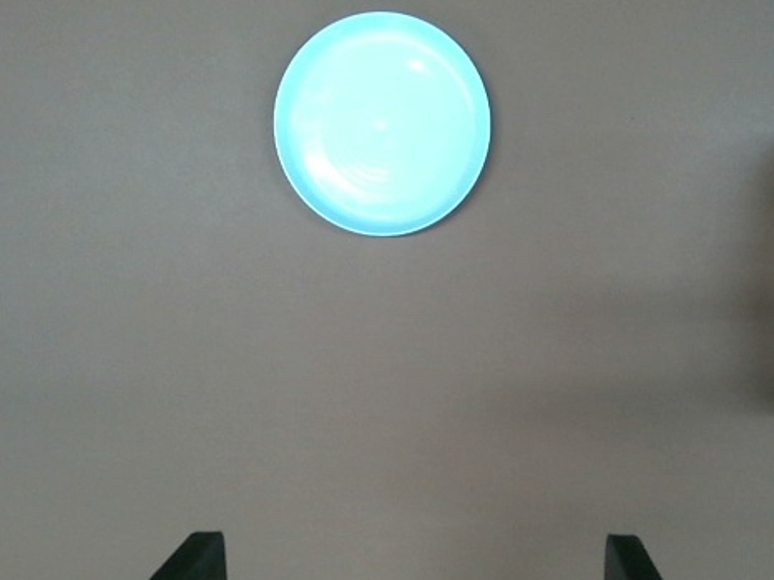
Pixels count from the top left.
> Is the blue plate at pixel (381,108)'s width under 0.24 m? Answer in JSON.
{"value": true}
